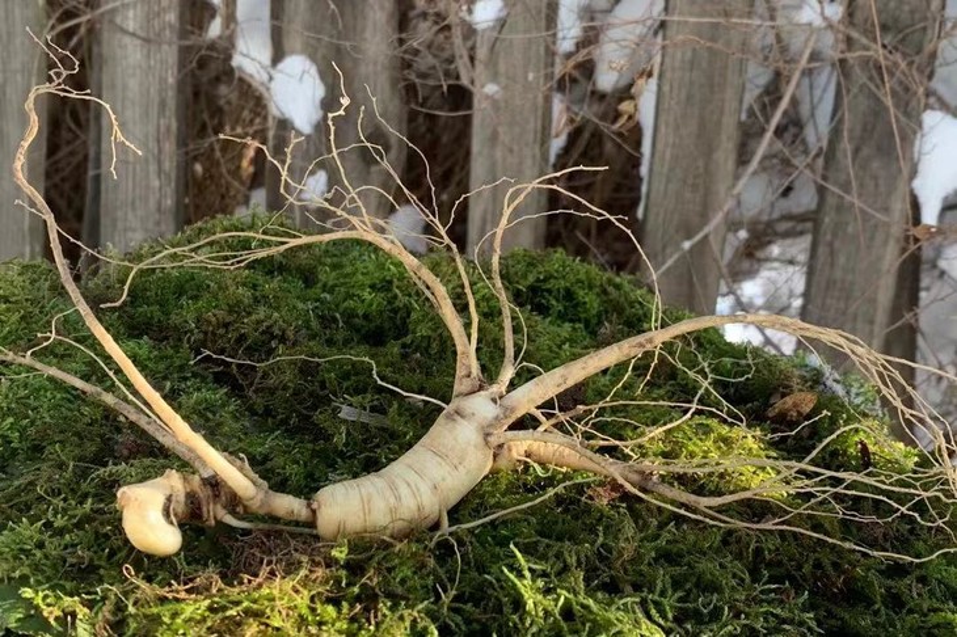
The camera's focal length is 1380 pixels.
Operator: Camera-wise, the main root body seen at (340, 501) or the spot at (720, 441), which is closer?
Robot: main root body seen at (340, 501)
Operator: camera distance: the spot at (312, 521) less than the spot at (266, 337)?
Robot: Yes
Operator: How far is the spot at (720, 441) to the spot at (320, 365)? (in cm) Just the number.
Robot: 12.6
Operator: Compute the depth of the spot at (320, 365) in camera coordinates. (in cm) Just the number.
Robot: 43.4
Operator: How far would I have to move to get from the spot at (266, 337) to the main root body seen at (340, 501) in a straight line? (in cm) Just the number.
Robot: 10.9
